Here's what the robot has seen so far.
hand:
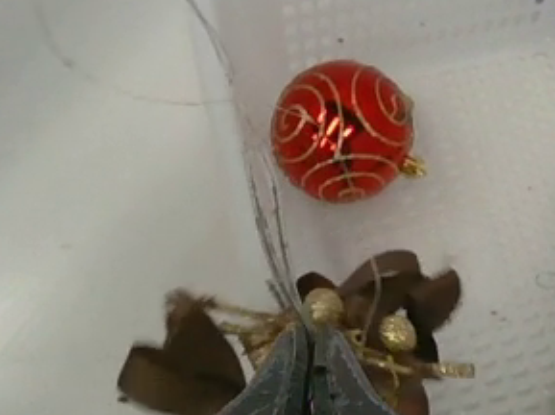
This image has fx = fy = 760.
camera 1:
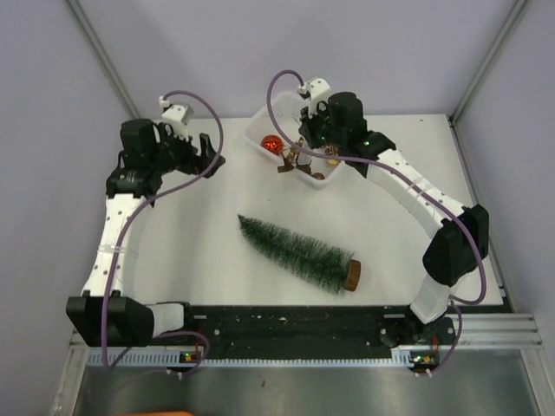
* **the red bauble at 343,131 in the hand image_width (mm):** 75
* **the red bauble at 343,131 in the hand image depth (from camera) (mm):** 386
